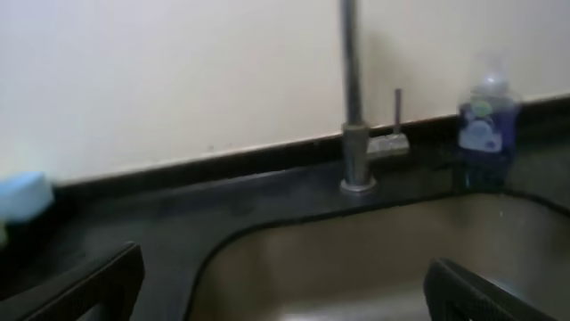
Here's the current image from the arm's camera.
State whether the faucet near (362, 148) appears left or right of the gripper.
right

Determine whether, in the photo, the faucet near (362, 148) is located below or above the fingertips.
above

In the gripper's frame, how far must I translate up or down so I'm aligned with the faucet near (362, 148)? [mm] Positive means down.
88

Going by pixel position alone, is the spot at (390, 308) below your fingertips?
yes

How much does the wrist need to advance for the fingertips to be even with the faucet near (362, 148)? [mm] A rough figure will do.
280

